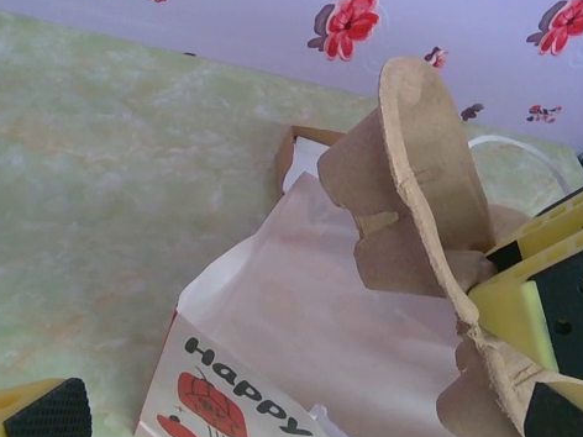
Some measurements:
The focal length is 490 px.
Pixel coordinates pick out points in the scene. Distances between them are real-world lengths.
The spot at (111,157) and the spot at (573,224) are 0.485 meters apart.
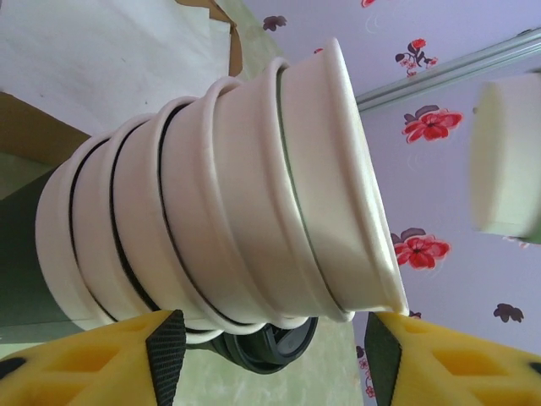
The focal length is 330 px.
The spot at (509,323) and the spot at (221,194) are 0.694 meters apart.
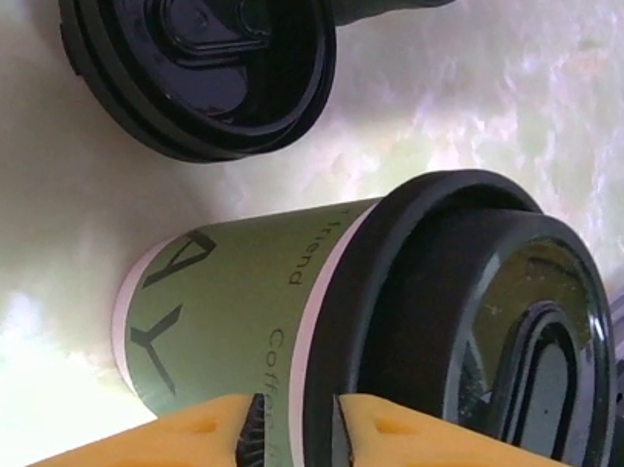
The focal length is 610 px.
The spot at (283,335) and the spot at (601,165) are 0.413 meters apart.
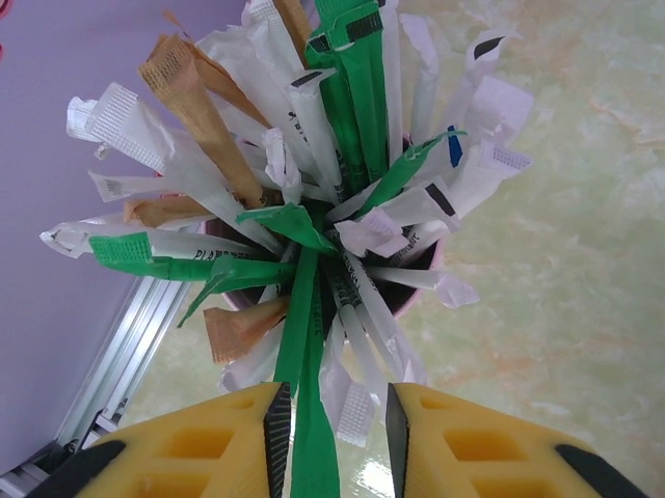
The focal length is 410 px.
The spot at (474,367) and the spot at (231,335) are 0.260 meters apart.
